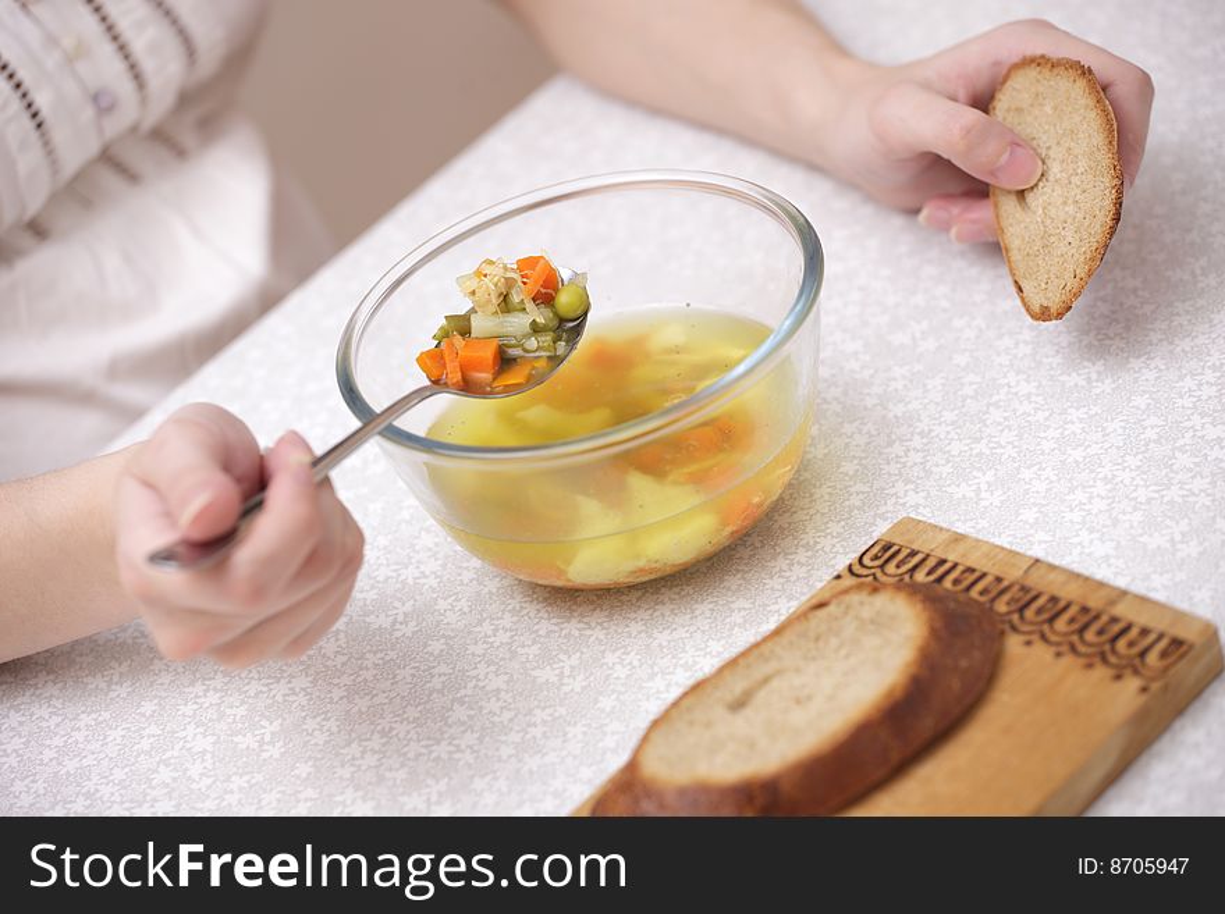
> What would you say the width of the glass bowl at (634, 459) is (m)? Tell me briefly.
Best guess: 0.17 m.
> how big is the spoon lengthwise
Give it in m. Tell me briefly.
Maybe 0.16 m.
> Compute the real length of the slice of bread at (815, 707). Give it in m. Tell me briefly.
0.14 m.
